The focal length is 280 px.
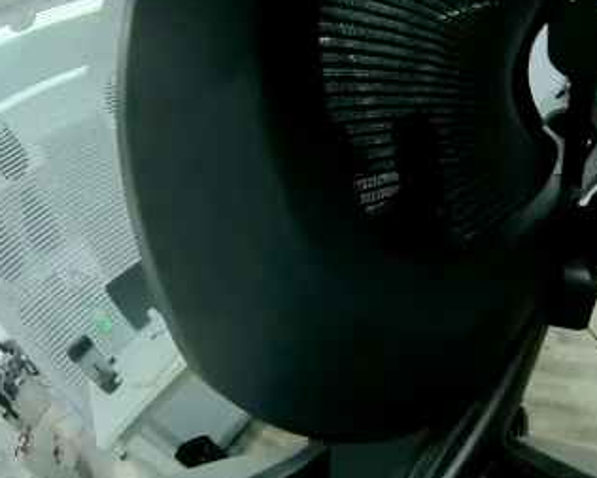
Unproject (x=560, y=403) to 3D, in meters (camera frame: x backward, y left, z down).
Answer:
(-0.647, -0.961, 0.612)

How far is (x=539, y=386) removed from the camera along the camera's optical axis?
767 millimetres

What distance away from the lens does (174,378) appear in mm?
807

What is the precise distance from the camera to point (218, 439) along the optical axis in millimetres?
1394

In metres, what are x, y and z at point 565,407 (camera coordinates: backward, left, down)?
(-0.619, -0.966, 0.617)

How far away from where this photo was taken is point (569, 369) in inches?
29.00

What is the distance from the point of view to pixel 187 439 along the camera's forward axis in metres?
1.29

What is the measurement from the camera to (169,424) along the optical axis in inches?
49.07

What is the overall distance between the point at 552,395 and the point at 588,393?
0.15 m

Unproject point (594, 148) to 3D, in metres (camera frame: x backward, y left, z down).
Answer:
(-0.184, -0.273, -0.113)

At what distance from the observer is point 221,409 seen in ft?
4.74

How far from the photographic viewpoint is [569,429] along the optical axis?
1.778 ft

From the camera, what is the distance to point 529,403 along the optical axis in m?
0.73
